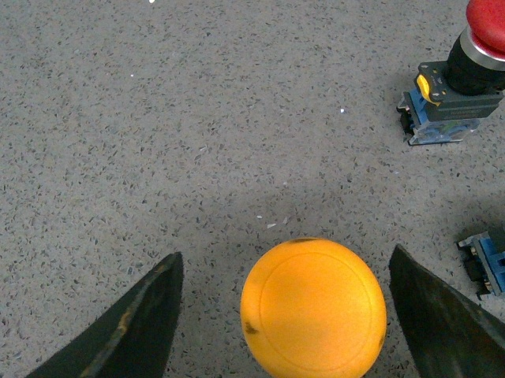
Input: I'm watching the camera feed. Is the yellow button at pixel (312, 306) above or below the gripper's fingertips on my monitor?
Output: In the frame, the yellow button at pixel (312, 306) is below the gripper's fingertips.
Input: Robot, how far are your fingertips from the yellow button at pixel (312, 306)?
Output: 1.0 in, roughly.
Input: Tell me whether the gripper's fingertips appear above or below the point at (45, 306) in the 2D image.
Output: In the 2D image, the gripper's fingertips are above the point at (45, 306).
